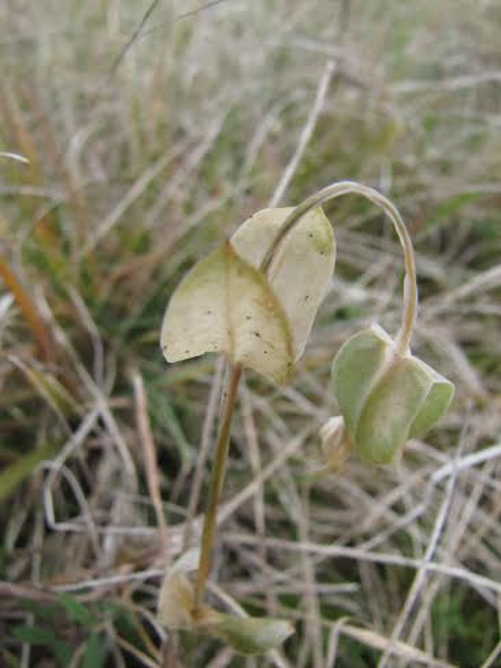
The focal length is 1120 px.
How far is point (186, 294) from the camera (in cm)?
7.3
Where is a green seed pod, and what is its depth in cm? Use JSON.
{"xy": [385, 394], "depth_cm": 7.9}
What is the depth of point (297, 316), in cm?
7.9
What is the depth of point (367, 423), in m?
0.080
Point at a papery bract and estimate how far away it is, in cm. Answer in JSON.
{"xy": [292, 263], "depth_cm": 7.9}
